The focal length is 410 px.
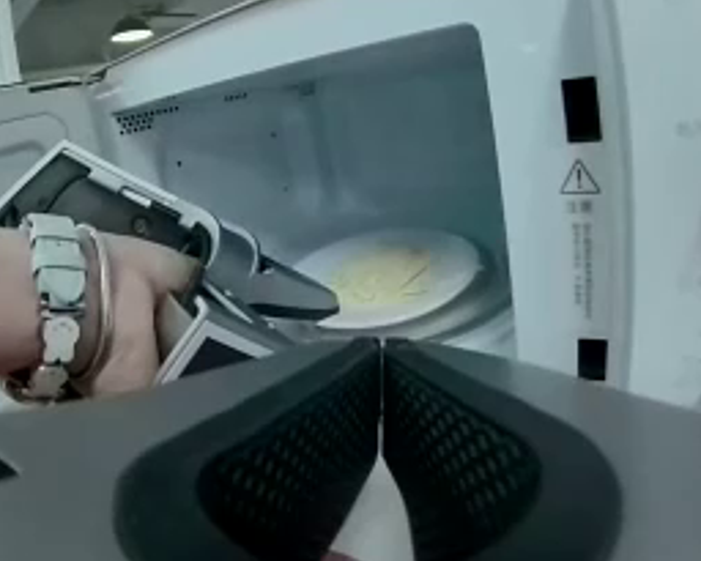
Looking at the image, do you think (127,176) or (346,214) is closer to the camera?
(127,176)

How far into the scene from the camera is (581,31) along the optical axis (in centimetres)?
10.3

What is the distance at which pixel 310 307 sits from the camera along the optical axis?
231 mm

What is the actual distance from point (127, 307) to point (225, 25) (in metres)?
0.141

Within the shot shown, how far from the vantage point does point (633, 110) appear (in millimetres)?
86

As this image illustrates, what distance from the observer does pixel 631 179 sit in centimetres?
9.7

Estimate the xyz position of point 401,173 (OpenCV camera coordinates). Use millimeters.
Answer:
(57, -119, 455)

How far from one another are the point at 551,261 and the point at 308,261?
0.831ft

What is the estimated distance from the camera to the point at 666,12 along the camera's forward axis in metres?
0.068

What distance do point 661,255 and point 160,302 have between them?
16.9 cm

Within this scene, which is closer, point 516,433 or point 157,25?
point 516,433

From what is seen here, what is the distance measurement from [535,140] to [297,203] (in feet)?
1.219

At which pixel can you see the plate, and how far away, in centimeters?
[381, 269], 34.0 centimeters

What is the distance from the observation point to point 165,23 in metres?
4.487

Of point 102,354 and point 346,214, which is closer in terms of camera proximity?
point 102,354

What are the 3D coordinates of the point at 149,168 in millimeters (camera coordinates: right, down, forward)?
(-162, -81, 308)

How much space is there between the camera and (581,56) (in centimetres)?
10.7

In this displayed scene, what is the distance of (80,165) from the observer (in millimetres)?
162
